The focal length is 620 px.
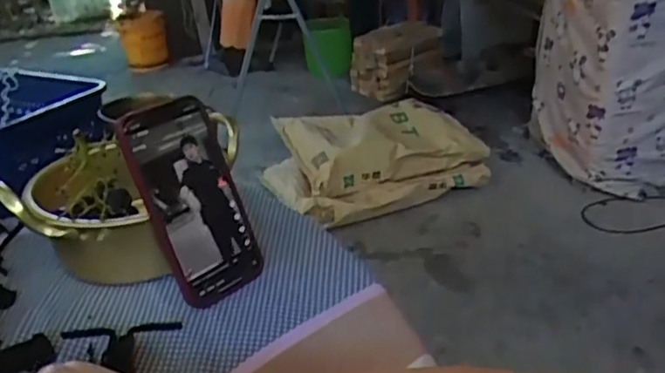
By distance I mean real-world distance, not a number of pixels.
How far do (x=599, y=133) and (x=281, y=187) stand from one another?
1206 millimetres

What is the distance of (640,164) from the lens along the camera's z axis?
2.343 m

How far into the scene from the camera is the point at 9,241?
22.81 inches

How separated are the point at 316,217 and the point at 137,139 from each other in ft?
5.595

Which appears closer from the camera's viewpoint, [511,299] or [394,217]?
[511,299]

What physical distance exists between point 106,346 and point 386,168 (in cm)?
187.1

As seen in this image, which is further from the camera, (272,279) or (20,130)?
(20,130)

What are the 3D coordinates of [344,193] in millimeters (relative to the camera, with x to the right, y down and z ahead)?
(44, 28, 2320)

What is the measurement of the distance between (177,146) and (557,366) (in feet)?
4.719

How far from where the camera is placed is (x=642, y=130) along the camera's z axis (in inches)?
90.07

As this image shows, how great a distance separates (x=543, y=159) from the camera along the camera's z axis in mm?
2510

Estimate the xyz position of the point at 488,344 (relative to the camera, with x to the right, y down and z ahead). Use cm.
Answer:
(42.0, 42.7, 167.8)

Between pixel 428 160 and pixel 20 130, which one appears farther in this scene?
pixel 428 160

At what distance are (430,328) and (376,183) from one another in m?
0.739

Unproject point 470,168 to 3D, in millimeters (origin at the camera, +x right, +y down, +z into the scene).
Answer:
(532, -69, 2395)

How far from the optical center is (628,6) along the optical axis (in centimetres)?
208.2

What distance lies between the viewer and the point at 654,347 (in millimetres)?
1616

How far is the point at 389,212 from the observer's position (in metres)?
2.228

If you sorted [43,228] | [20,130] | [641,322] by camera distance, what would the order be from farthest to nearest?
[641,322] > [20,130] > [43,228]

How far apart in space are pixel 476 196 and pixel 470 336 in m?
0.779

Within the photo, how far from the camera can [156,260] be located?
0.528 m

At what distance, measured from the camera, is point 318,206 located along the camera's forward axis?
7.058ft

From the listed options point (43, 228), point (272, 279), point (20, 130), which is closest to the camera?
point (43, 228)
